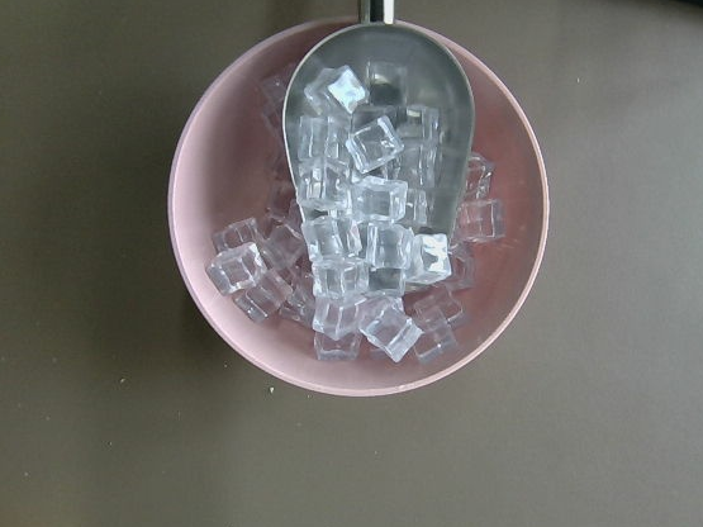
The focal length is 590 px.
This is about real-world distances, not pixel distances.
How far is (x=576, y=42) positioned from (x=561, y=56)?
0.049 feet

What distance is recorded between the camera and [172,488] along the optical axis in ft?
1.295

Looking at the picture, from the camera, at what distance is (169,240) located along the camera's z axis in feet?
1.294

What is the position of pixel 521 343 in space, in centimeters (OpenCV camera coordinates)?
(12.0, 5.7, 41.1)

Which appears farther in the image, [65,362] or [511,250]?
[65,362]

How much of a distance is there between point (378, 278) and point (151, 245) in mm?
166

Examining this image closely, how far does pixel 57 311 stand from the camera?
39.0 cm

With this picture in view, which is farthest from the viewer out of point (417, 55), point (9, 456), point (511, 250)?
point (9, 456)

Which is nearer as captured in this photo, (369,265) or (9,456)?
(369,265)

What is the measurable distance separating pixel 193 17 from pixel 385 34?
168mm

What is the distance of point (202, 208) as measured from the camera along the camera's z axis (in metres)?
0.333

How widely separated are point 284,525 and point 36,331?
0.691 feet

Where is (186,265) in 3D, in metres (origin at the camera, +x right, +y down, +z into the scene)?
(-0.084, 0.001, 0.303)

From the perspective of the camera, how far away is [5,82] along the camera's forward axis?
387mm

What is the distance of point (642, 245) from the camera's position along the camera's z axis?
0.416 meters

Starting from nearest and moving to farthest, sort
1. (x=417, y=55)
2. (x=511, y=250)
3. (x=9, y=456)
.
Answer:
(x=417, y=55) → (x=511, y=250) → (x=9, y=456)

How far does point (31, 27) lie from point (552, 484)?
0.471 m

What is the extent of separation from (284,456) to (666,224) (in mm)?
317

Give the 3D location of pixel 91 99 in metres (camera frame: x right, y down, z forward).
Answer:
(-0.170, -0.108, 0.391)

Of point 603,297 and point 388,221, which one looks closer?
point 388,221

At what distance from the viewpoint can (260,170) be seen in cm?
37.7

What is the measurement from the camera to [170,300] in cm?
39.5

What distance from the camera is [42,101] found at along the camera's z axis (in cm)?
38.9
